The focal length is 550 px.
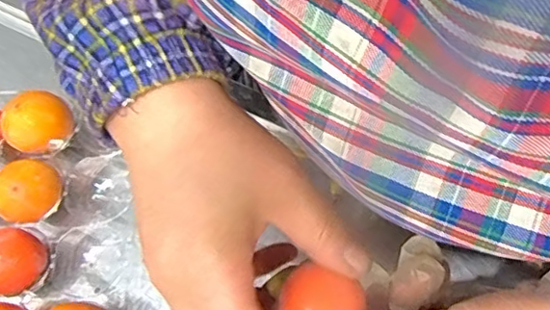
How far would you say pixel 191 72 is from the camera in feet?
0.782

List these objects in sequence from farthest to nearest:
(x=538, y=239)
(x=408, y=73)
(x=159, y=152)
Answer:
(x=159, y=152) → (x=538, y=239) → (x=408, y=73)

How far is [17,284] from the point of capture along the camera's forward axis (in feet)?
1.221

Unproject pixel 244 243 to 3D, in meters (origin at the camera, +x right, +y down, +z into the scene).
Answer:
(-0.012, 0.035, 0.228)

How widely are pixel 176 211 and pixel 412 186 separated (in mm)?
96

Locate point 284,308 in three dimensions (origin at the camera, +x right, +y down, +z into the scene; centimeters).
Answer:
(0.5, 6.6, 24.9)

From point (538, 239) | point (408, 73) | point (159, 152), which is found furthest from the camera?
point (159, 152)

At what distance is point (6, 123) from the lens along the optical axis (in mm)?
381

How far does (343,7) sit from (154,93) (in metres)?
0.108

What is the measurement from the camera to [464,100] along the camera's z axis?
14.3 centimetres

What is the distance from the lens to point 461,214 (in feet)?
0.731

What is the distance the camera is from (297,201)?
239 millimetres

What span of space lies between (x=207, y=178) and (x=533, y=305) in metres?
0.144

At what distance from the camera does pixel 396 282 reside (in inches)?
10.40

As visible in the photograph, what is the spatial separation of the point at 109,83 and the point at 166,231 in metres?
0.066

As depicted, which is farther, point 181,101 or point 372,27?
point 181,101

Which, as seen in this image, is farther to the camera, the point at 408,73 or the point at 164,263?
the point at 164,263

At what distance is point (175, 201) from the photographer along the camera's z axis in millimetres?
230

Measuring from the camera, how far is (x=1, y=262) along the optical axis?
36.3cm

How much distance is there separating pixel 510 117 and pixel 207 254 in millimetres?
131

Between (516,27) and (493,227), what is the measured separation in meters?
0.125

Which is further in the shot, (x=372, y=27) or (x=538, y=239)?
(x=538, y=239)

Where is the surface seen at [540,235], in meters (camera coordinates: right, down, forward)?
(0.106, 0.032, 0.213)
